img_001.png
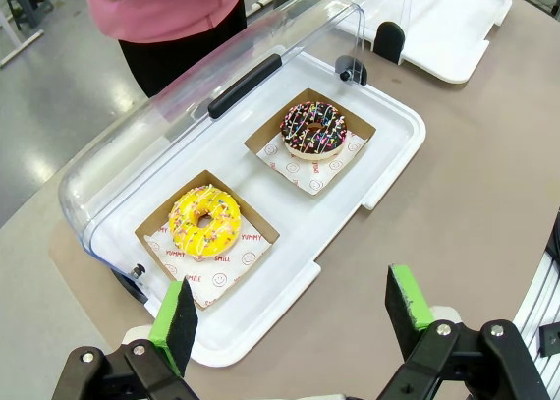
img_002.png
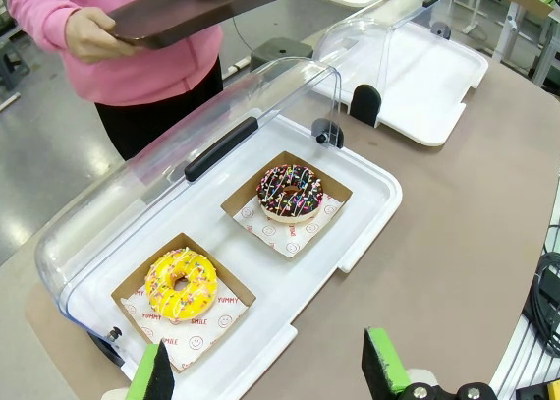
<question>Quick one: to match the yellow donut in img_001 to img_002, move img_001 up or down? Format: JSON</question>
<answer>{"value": "down"}</answer>
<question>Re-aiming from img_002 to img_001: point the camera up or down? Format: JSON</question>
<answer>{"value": "down"}</answer>
